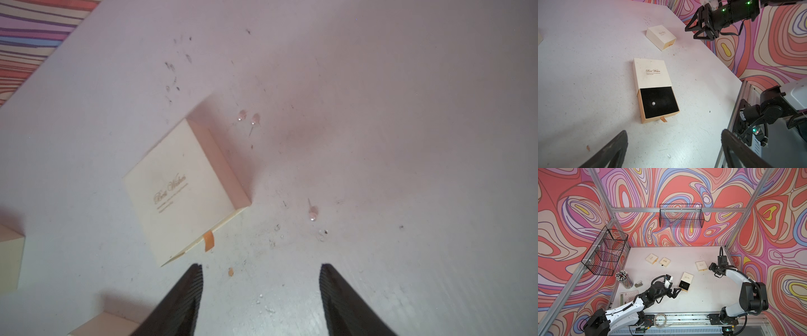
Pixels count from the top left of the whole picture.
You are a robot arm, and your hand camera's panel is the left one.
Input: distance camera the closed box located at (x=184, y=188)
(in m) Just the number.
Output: 0.169
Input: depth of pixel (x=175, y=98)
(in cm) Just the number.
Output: 22.3
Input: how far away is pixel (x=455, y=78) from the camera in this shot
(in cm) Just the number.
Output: 14.3
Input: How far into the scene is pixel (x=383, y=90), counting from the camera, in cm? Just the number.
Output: 15.7
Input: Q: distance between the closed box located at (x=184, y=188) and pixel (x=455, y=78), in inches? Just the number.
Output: 9.2
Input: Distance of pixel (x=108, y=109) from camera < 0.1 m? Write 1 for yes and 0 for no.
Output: 0
